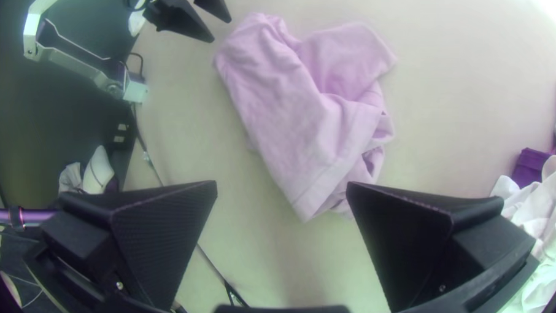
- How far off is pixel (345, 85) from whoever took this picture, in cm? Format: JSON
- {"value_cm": 20.7}
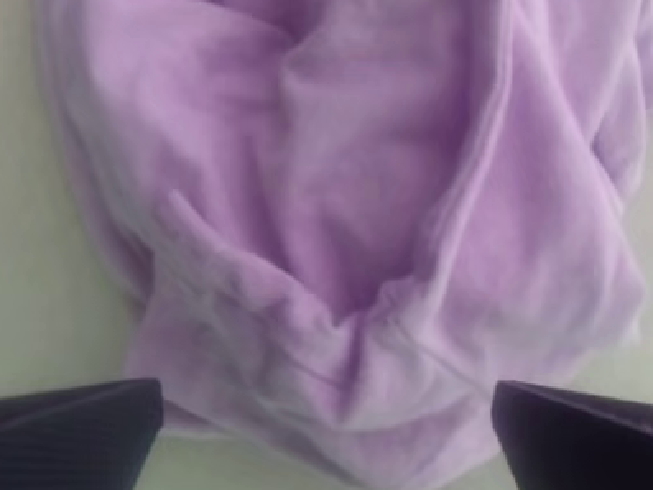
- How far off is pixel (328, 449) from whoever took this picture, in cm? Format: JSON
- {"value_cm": 13.5}
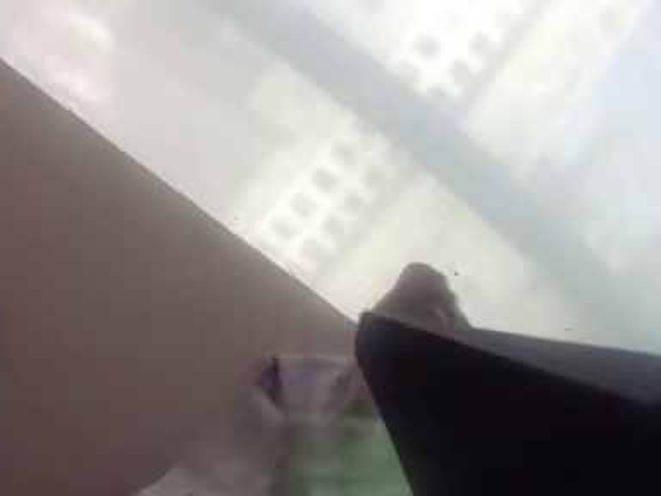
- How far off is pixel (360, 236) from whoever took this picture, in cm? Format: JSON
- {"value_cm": 68.5}
